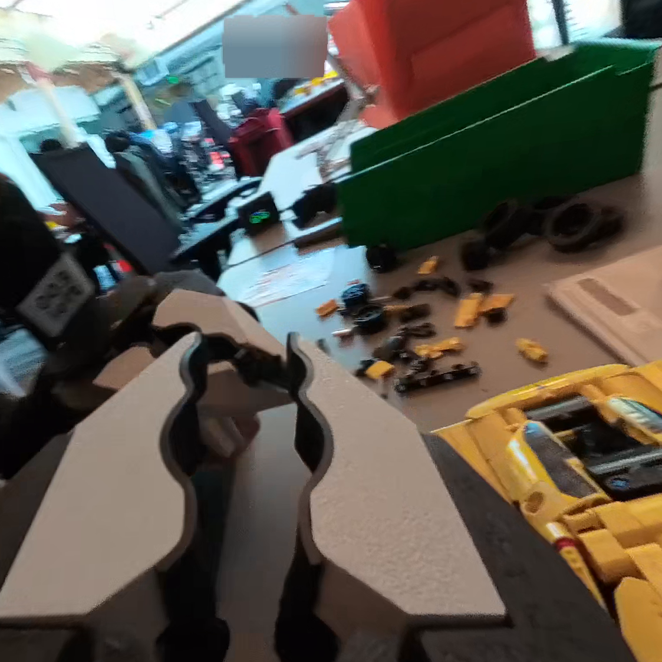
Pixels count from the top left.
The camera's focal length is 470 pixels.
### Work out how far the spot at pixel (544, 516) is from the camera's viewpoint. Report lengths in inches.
6.5

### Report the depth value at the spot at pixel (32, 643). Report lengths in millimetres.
50

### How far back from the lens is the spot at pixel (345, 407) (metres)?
0.102

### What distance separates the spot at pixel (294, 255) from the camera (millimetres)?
731

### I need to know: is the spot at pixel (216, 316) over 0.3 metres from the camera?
no

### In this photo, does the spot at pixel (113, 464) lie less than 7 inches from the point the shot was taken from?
yes

